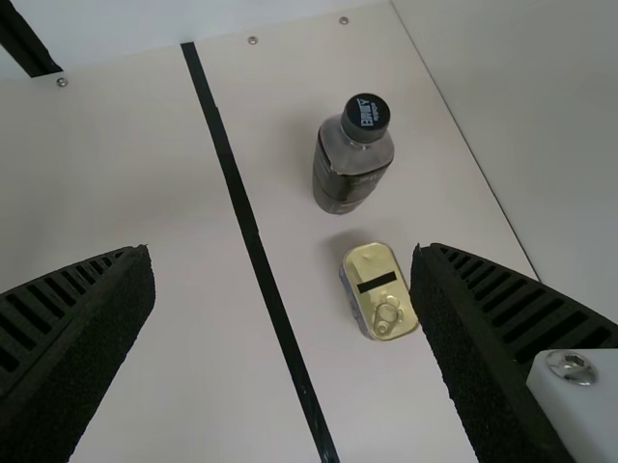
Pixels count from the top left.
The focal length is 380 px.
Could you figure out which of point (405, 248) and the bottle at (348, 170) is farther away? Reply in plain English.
It's point (405, 248).
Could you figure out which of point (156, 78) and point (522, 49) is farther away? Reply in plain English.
It's point (156, 78).
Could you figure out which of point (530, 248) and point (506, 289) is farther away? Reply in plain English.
It's point (530, 248).
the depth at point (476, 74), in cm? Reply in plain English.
Estimated at 45.8 cm.
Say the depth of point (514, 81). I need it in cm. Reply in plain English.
Its depth is about 40.9 cm.
